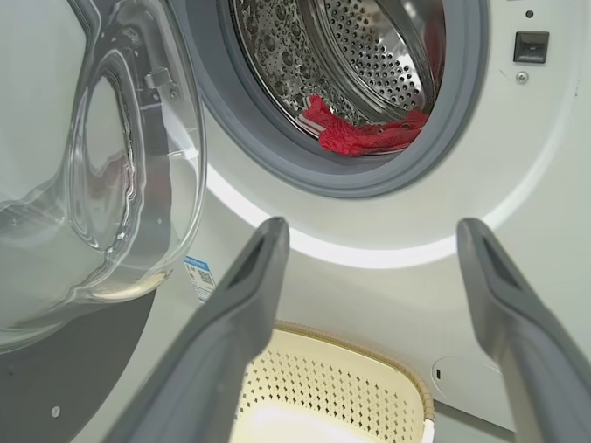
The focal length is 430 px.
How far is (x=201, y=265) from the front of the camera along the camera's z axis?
0.65 meters

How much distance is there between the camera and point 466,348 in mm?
431

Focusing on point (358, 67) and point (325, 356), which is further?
point (358, 67)

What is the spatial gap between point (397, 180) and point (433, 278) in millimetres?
102

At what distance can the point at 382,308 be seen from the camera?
1.541ft

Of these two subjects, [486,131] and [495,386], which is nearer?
[486,131]

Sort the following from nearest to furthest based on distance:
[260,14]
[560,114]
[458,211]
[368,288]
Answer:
[560,114]
[458,211]
[368,288]
[260,14]

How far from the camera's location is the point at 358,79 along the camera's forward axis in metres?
0.74

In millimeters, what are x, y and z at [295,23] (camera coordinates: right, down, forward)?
(-1, -321, 678)

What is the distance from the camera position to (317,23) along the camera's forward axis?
0.71m

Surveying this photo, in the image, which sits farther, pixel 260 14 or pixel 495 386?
pixel 260 14

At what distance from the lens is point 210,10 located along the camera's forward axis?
0.44 meters

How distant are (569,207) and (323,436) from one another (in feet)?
1.30

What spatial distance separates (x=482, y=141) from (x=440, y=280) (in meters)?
0.14

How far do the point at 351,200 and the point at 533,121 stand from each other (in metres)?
0.20

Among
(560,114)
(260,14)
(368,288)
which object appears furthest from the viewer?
(260,14)

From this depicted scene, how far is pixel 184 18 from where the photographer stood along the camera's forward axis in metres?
0.41

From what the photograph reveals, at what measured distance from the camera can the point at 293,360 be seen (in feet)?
1.73

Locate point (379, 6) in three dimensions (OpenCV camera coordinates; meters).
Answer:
(0.134, -0.346, 0.655)

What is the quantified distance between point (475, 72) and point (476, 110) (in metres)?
0.03

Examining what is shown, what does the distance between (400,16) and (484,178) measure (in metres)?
0.43

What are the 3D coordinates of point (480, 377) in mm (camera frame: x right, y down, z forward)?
(197, 167, 446)

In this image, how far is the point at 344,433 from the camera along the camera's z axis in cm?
52.6
